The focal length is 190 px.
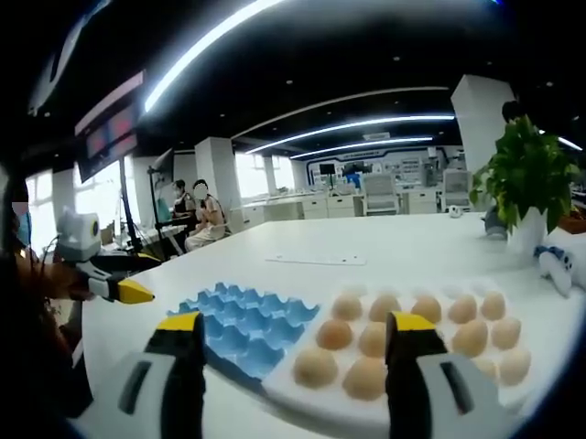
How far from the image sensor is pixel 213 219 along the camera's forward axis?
2.193m

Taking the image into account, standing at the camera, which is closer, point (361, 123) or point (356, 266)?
point (356, 266)

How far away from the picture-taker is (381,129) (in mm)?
5018

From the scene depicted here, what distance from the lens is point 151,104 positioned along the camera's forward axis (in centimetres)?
180.1

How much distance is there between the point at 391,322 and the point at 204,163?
4700 mm

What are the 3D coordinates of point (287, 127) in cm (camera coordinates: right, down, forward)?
(-19.3, -253.6, 446.8)

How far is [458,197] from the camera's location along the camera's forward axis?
1785 millimetres

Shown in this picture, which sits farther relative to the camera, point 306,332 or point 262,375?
point 306,332

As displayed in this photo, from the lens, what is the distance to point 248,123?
3799 millimetres

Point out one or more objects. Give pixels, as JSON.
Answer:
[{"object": "white tray", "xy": [362, 411]}]

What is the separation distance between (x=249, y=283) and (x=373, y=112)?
185.88 inches

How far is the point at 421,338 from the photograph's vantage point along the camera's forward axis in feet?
0.212

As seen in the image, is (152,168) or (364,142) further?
(364,142)

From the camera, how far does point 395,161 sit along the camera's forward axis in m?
5.481

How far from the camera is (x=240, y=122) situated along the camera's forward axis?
11.818ft

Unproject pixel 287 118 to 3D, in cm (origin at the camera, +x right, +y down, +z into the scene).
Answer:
(-17.2, -247.4, 390.7)

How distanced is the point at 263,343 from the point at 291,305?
8.7 cm

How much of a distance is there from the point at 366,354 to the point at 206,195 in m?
2.359
